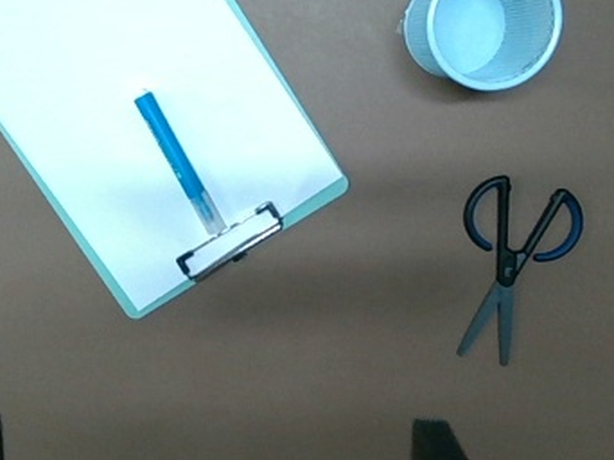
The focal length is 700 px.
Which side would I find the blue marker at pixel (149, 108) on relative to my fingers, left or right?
left
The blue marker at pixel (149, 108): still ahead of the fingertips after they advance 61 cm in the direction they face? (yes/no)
no
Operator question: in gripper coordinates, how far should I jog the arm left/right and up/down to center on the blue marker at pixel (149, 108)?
left by 7.3 cm, up by 7.4 cm
